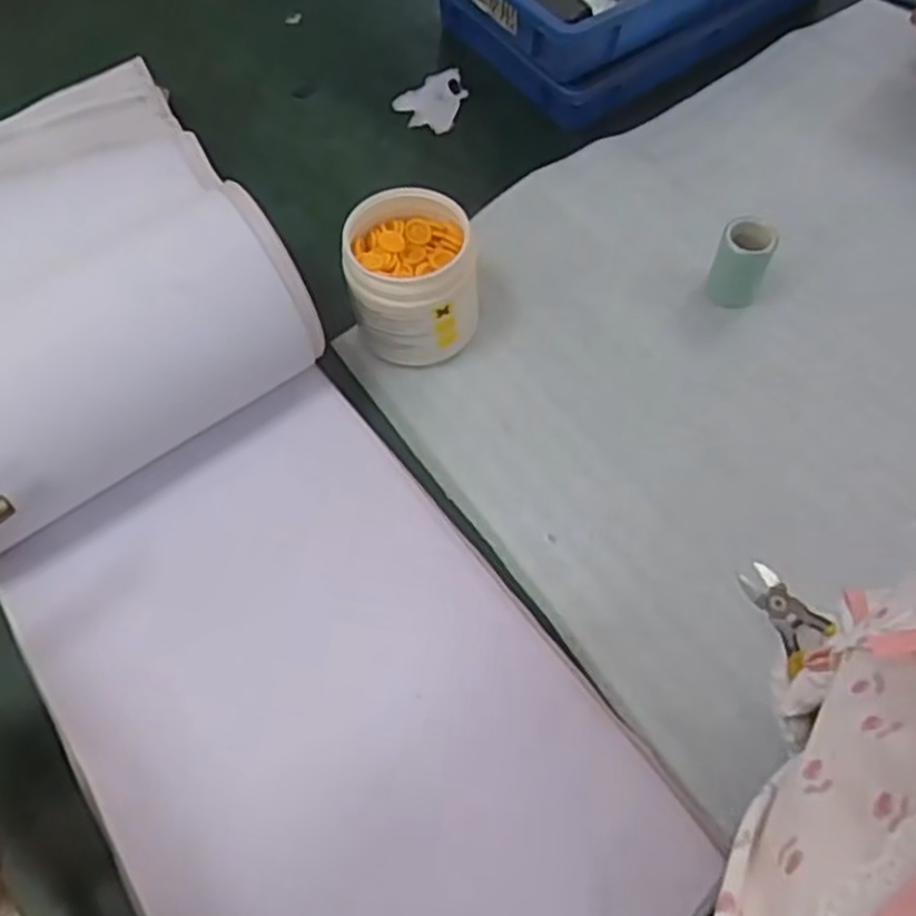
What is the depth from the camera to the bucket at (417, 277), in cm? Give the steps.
Edges: (410, 187), (410, 368)
Actual size parallel to the image plane ≈ 13.5 cm
Apparent size = 368 − 187 = 181 px
Focal length ≈ 790 px
Depth = focal length × actual size / apparent size = 790 × 13.5 / 181 = 58.9 cm
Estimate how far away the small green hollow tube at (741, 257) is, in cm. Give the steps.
Edges: (757, 219), (721, 307)
Actual size parallel to the image plane ≈ 7.3 cm
Apparent size = √((757 − 721)² + (307 − 219)²) = 95 px
Depth = focal length × actual size / apparent size = 790 × 7.3 / 95 = 60.7 cm
